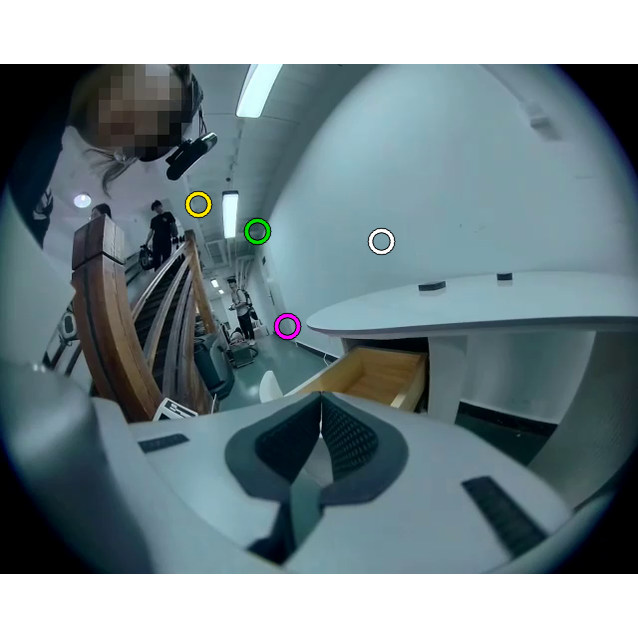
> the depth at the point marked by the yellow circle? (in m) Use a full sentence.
The depth at the point marked by the yellow circle is 1.58 meters.
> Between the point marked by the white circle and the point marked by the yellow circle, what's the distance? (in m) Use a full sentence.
A string stretched from the point marked by the white circle to the point marked by the yellow circle would measure 2.71 meters.
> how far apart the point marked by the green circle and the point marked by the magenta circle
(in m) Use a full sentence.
Measured in 3D, the distance from the point marked by the green circle to the point marked by the magenta circle is 2.11 meters.
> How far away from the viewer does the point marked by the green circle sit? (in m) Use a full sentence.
Looking through the camera, the point marked by the green circle is about 2.76 meters away.
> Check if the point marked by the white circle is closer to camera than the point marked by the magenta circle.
Yes.
